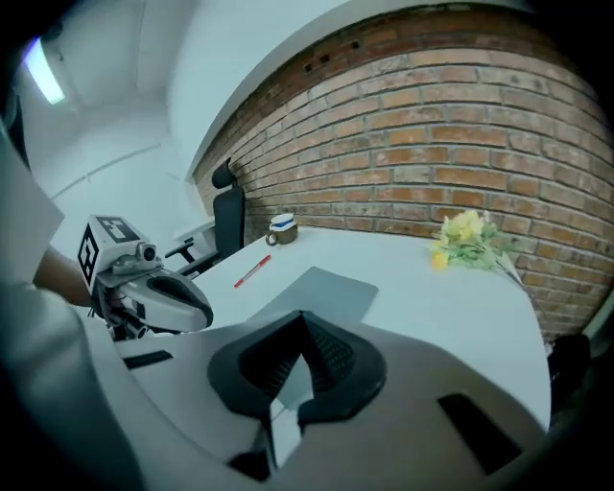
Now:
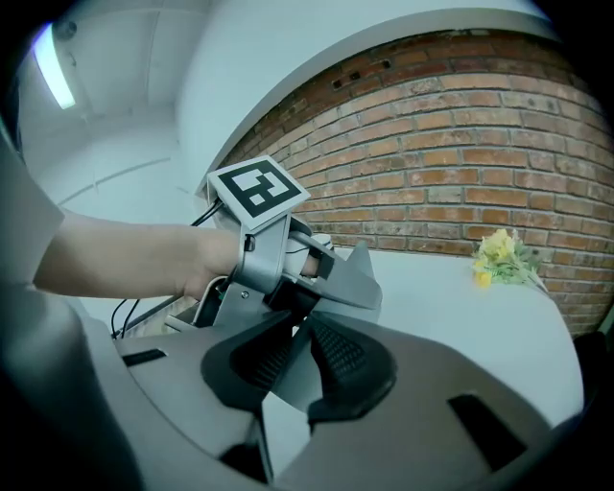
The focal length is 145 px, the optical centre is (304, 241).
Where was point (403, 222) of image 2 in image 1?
[369, 202]
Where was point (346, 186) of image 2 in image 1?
[316, 168]
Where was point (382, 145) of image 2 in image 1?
[348, 125]
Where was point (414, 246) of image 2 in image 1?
[381, 228]
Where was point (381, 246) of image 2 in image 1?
[349, 227]
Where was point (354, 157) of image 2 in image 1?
[322, 139]
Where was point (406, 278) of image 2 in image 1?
[357, 254]
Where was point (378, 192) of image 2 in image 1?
[345, 173]
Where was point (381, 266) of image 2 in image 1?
[338, 243]
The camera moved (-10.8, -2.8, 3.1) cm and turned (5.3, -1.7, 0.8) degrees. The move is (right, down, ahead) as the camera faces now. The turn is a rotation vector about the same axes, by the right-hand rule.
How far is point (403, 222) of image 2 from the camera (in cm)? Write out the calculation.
Same point in image 1: (369, 202)
Lens distortion: too large to triangulate
Depth by eye ≈ 46.5 cm
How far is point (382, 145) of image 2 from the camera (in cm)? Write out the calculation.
Same point in image 1: (348, 125)
Lens distortion: too large to triangulate
Depth by eye ≈ 40.4 cm
